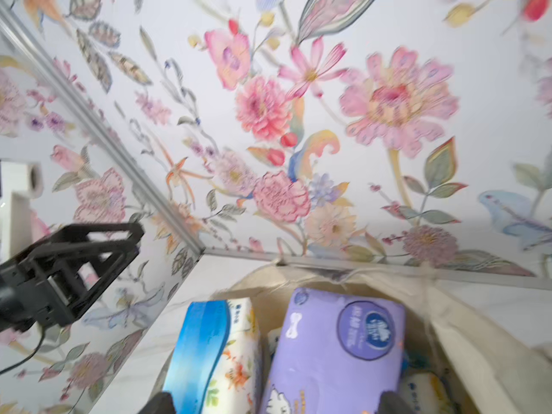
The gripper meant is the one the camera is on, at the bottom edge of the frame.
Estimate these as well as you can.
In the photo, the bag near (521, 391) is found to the right of the gripper.
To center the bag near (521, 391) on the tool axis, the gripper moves 13.5 cm to the right and 4.9 cm down.
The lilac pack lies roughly 14.0 cm from the fingertips.
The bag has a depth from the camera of 15.8 cm.
